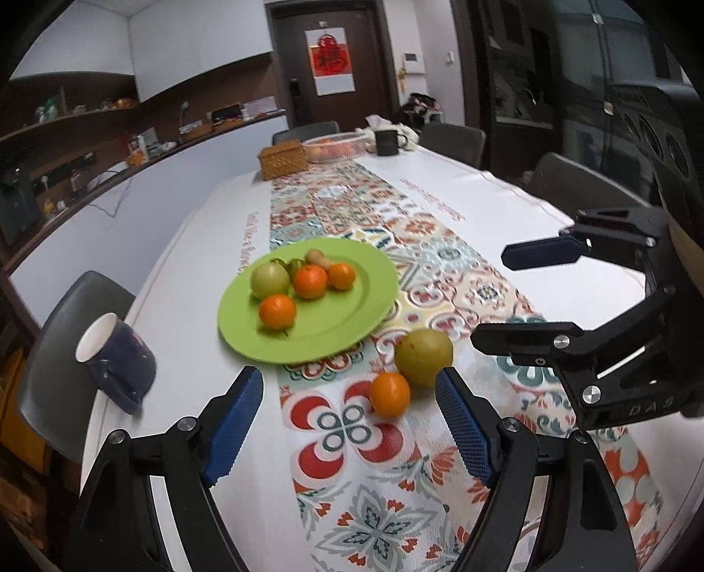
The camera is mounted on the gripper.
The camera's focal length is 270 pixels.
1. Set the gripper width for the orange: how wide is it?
0.032 metres
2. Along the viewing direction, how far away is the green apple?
0.301 metres
